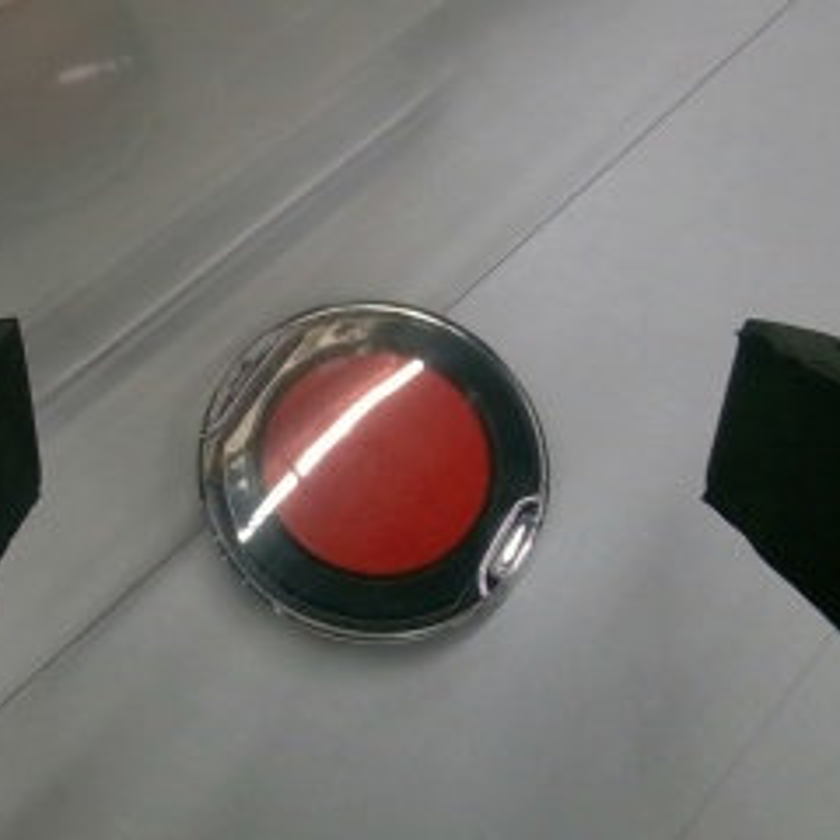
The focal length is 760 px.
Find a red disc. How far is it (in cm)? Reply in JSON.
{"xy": [372, 432], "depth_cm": 13.5}
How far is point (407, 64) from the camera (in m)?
0.171
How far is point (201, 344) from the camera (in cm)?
14.6
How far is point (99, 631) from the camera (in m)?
0.128
